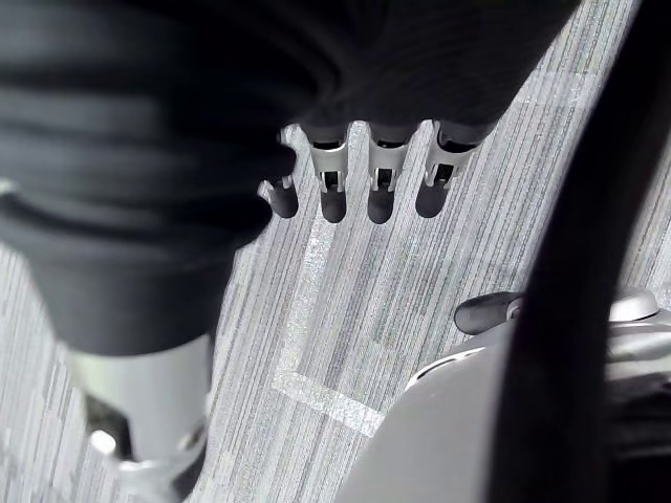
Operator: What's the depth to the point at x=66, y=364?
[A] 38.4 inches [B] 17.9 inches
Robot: A
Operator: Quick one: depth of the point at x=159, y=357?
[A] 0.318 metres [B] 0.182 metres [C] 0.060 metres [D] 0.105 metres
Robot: C
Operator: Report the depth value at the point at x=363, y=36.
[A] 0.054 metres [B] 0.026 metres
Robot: A
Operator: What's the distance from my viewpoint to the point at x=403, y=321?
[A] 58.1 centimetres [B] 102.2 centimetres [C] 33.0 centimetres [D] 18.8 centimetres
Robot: A
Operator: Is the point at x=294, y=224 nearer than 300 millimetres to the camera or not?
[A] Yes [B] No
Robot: B
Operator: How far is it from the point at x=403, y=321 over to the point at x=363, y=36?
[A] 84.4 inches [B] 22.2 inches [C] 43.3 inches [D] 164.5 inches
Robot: B
